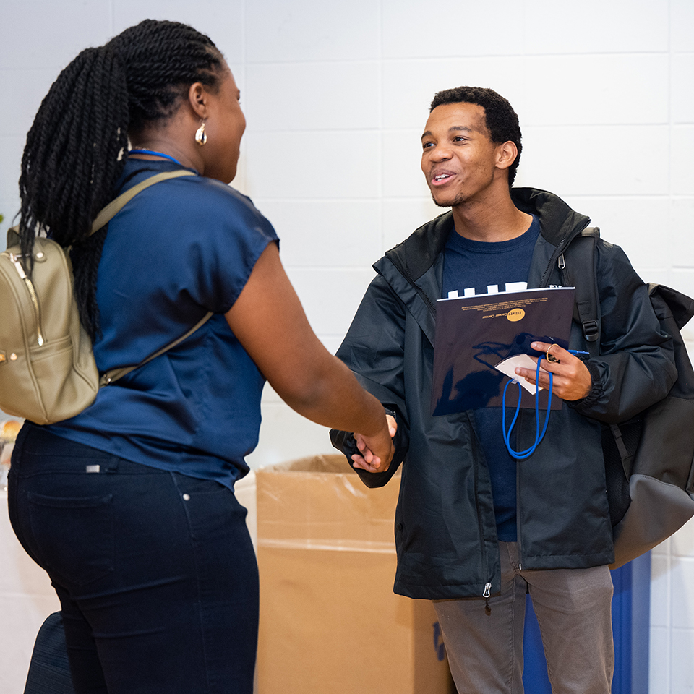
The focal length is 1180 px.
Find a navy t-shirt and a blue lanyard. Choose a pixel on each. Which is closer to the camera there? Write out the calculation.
Navy t-shirt: pixel (155, 309), depth ~ 163.8 cm
Blue lanyard: pixel (537, 411), depth ~ 223.6 cm
Comparison: 163.8 < 223.6
Closer: navy t-shirt
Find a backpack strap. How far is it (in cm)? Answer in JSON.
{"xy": [589, 309], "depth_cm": 229.1}
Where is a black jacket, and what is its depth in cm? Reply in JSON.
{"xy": [454, 443], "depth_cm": 230.3}
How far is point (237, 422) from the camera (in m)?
1.700
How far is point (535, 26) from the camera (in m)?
3.027
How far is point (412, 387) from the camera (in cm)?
235.2
